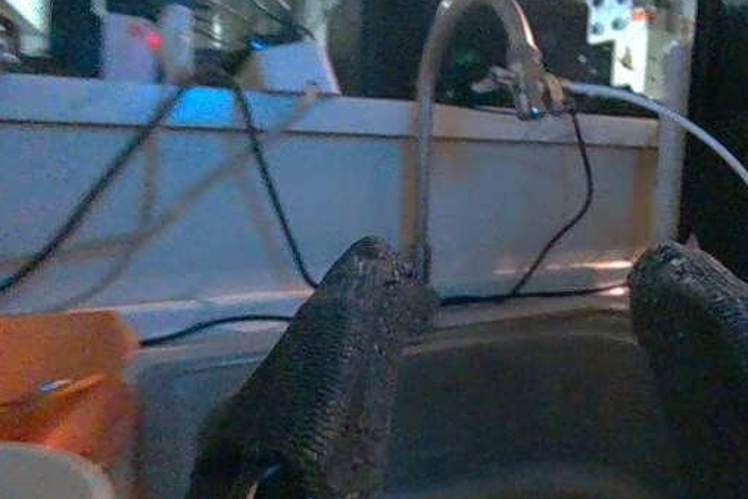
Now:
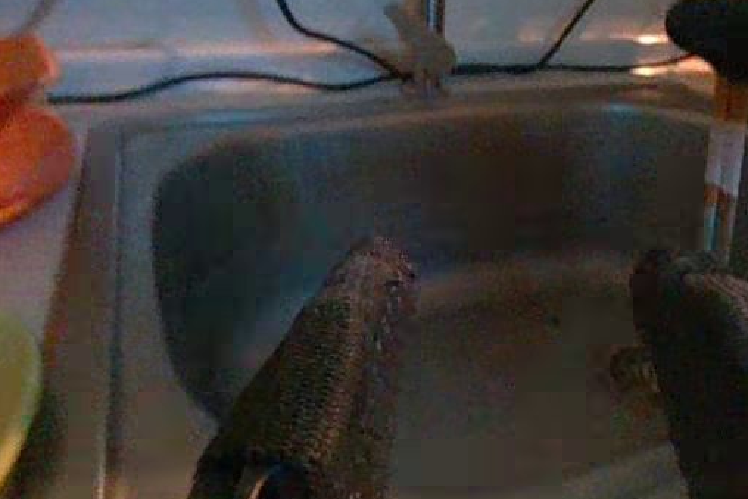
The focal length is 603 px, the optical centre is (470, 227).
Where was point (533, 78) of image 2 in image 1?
[508, 305]
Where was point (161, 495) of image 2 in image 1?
out of view
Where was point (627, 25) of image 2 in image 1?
[585, 256]
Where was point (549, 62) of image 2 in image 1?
[521, 291]
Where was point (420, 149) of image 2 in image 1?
[411, 376]
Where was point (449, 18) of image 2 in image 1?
[435, 263]
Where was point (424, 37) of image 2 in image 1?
[415, 283]
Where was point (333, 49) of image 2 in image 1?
hidden
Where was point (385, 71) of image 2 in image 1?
hidden
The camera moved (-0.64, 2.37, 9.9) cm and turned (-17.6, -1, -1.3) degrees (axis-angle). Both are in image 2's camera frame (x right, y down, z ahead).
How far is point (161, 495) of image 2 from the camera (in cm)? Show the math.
In image 1: out of view, so can't triangulate
Depth: about 15.3 cm
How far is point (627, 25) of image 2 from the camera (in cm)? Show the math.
In image 1: (585, 256)
Lens distortion: small
Corrected for the turn = (585, 256) rotated by (17.6, 1, 1.3) degrees = (601, 70)
Shift in y = 70 - 25 = 45 px
Pixels from centre = 70 - 227 = -157 px
Depth = (focal length * move down - pixels from centre * move ahead) / shift = (603 * 2.37 - (-157) * 9.9) / 45 = (1429.11 - (-1554.3)) / 45 = 2983.41 / 45 = 66.3 cm
